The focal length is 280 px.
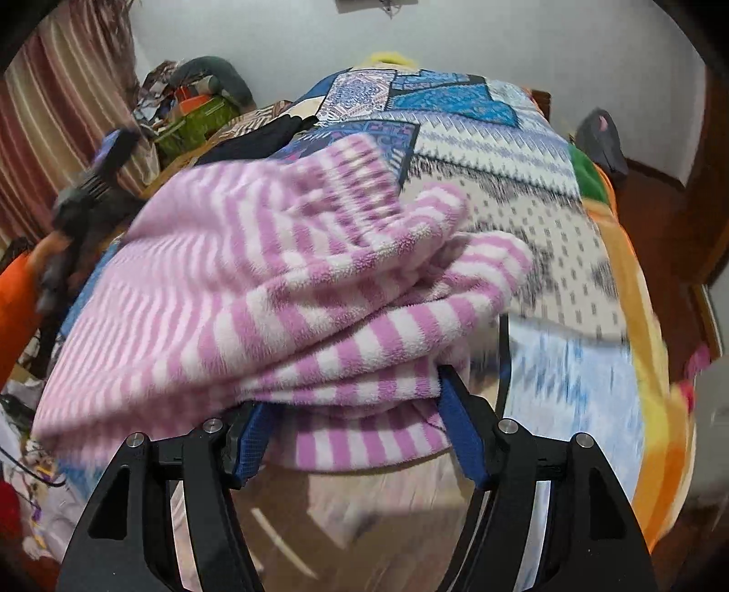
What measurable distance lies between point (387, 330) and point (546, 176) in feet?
1.11

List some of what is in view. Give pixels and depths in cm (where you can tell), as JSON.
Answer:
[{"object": "bedspread", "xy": [501, 173], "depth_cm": 28.0}, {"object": "green bag", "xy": [196, 123], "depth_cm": 117.2}, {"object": "pants", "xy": [255, 273]}]

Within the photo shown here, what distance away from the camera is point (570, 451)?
5.5 centimetres

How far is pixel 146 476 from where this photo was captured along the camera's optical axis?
4.8 centimetres

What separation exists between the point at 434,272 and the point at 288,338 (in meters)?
0.06

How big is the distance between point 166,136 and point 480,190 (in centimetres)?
184.0

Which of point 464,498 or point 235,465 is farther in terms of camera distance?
point 464,498

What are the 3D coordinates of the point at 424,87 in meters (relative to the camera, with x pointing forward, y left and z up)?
(0.491, -0.157, 0.492)

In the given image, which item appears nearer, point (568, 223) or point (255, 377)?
point (255, 377)

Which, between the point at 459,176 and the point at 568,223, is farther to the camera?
the point at 459,176

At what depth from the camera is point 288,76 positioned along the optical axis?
123.0 cm

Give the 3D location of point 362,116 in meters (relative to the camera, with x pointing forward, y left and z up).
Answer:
(0.354, -0.009, 0.276)

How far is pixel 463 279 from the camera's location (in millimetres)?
98

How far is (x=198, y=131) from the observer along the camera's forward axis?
1.21 metres

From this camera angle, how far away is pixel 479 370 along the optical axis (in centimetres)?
14.0

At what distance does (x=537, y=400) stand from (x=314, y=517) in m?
0.14

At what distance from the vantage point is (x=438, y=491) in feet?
0.34

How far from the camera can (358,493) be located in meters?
0.11
